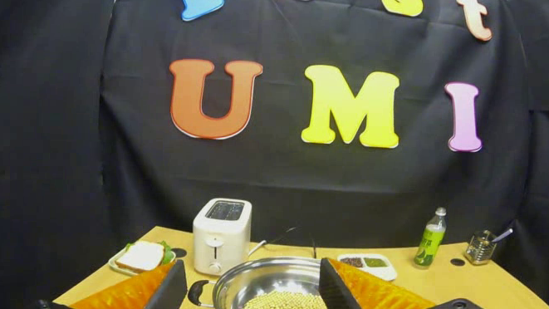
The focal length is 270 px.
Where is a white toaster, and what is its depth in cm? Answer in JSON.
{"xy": [221, 233], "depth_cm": 55.7}
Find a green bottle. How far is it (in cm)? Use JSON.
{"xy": [431, 237], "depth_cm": 56.9}
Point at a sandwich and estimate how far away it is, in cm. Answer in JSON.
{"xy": [142, 256], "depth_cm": 57.7}
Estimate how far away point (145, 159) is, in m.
0.875
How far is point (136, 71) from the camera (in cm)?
85.1
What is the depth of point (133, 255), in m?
0.571
